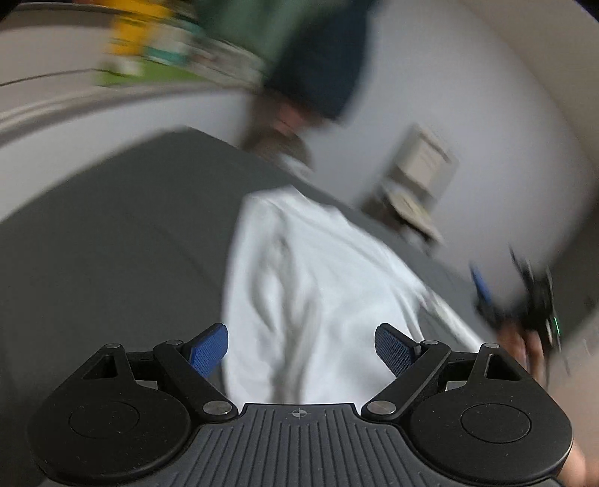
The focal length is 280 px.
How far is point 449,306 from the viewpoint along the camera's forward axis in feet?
2.27

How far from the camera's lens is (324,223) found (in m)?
0.67

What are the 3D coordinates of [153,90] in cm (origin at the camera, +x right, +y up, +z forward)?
(-34.1, 40.0, 50.2)

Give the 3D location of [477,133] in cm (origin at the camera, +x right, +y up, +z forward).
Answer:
(138.8, 99.1, 168.8)

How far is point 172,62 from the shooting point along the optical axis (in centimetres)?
82.3

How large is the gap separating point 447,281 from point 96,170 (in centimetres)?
102.2

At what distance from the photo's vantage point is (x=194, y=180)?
53.5cm

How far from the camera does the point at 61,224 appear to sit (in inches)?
10.97

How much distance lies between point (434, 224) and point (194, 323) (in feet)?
7.36

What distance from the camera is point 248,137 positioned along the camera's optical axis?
71.53 inches

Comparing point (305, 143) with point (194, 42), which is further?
point (305, 143)

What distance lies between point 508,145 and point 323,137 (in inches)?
61.57

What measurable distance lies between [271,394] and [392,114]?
6.540 ft

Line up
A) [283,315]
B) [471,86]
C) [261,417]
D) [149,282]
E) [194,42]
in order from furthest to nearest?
[471,86] → [194,42] → [283,315] → [149,282] → [261,417]

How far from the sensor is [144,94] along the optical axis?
0.47m

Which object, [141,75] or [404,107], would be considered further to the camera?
[404,107]

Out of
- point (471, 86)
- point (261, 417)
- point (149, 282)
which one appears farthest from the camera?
point (471, 86)

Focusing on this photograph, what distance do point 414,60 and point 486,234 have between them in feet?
5.28

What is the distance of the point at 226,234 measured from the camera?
456 mm

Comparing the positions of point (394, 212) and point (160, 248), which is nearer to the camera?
point (160, 248)

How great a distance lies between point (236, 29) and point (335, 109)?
74.7 cm

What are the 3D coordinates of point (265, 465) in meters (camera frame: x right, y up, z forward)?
(-0.006, -0.039, 0.043)

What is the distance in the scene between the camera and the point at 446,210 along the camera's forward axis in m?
2.06
